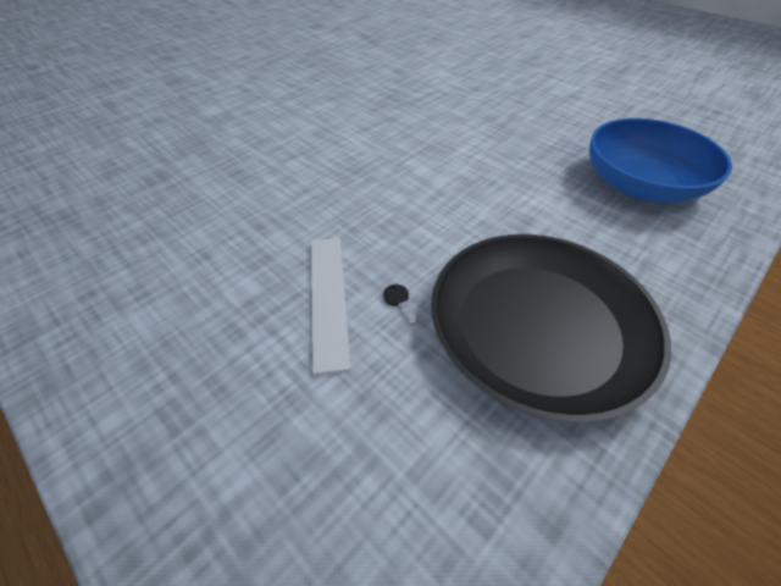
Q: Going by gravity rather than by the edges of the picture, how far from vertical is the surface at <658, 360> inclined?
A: 38°
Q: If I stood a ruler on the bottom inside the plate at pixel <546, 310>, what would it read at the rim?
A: 16 mm
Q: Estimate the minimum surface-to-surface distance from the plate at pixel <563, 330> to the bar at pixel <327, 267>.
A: 62 mm
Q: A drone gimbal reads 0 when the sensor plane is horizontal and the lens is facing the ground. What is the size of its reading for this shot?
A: 40°
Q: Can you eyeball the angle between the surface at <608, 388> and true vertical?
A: 62°
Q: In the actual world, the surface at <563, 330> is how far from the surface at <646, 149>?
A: 274 mm
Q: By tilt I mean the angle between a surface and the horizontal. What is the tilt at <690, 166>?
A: 38°
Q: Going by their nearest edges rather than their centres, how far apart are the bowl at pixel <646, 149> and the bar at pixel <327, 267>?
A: 256 mm
